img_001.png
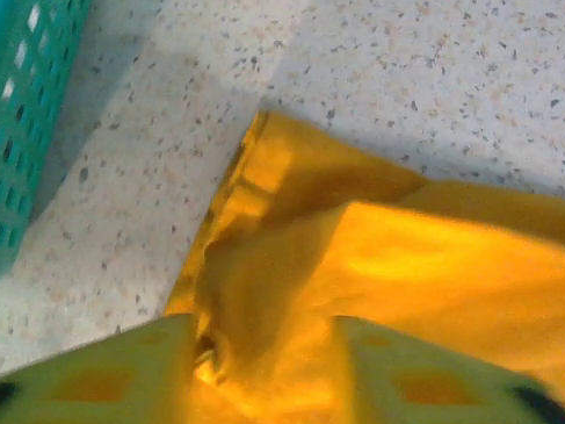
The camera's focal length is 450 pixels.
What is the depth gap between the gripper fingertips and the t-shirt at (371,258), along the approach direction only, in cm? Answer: 5.5 centimeters.
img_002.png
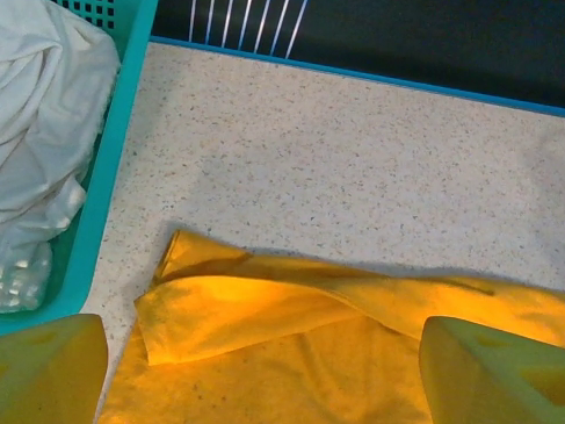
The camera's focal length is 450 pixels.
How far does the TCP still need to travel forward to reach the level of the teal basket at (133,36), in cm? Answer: 26.7 centimeters.
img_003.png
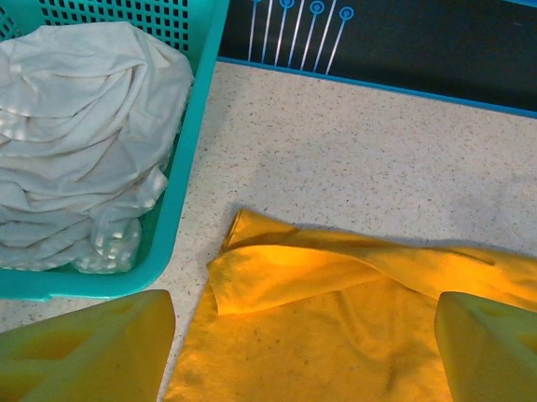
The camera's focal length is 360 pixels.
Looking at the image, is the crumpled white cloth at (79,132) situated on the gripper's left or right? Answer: Left.
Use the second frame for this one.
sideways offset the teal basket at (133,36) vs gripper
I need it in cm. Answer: 9.4 centimeters left.
